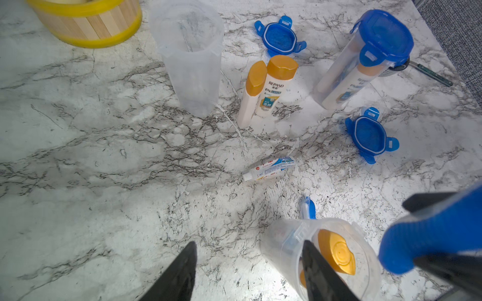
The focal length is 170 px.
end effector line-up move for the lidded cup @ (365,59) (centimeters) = right by 17.4, then up by 9.1
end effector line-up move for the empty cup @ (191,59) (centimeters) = left by 6.0, then up by 9.1
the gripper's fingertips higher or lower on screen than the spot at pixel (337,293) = higher
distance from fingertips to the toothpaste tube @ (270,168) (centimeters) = 19.7
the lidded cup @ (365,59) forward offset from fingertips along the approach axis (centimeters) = 21.4
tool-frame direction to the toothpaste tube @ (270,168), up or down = down
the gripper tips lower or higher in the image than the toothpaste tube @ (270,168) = lower
